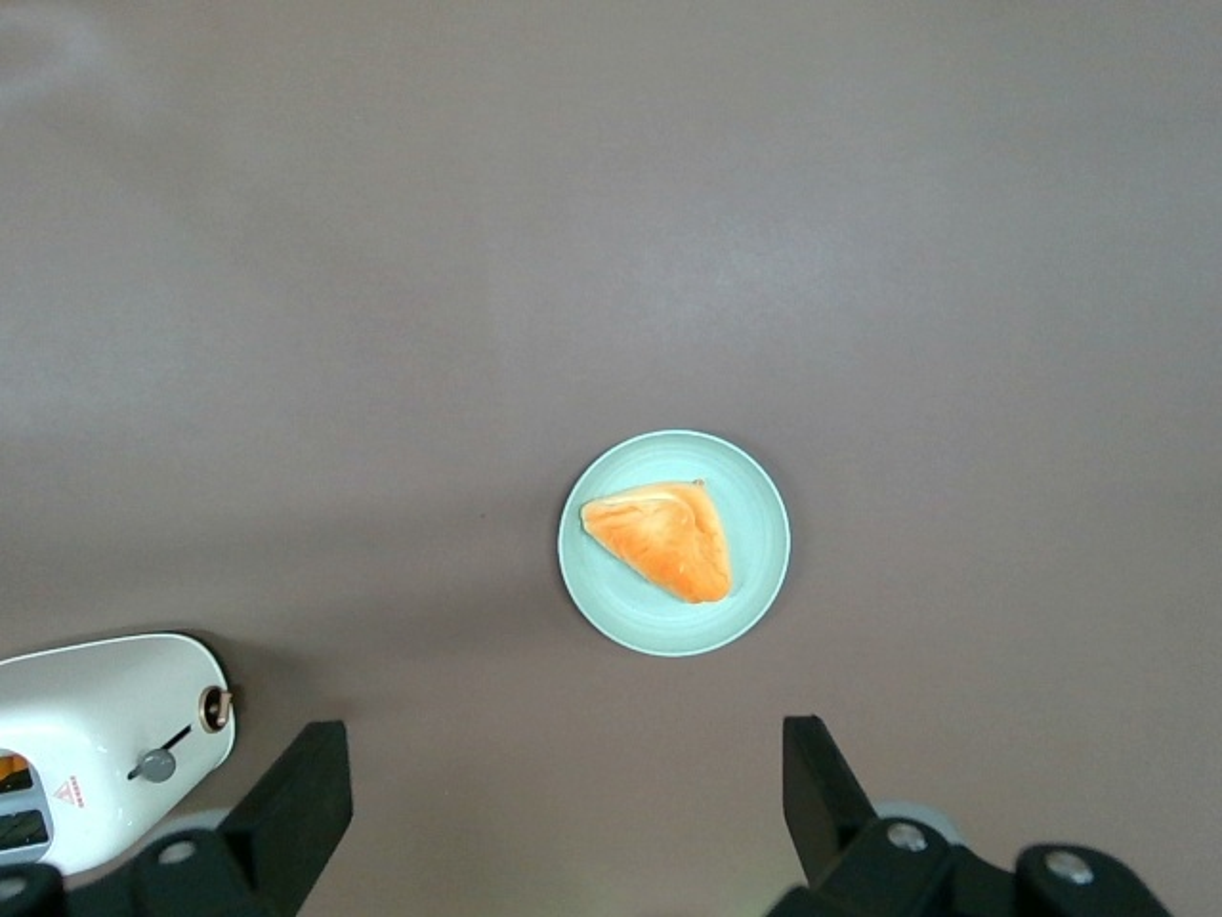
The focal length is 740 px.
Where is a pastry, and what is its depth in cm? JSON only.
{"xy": [663, 541], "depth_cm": 61.5}
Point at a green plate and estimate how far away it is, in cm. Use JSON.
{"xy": [757, 493], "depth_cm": 64.0}
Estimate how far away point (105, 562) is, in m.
0.654
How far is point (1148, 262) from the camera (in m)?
0.634
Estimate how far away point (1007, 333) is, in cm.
63.9
